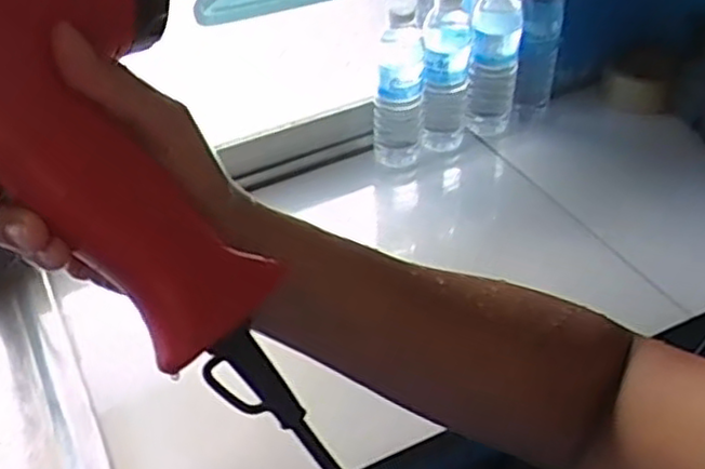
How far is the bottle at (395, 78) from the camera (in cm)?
96.3
